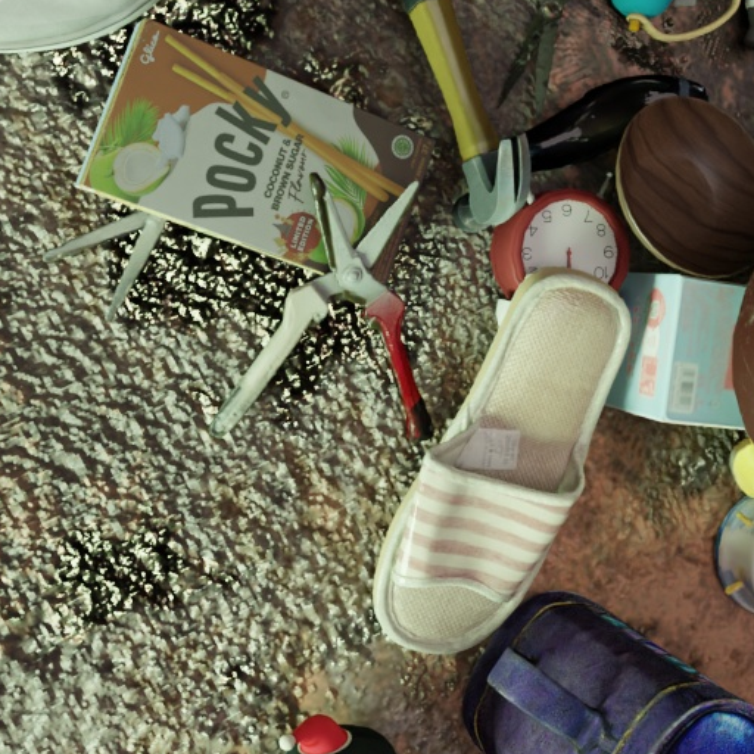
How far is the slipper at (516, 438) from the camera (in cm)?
84.1
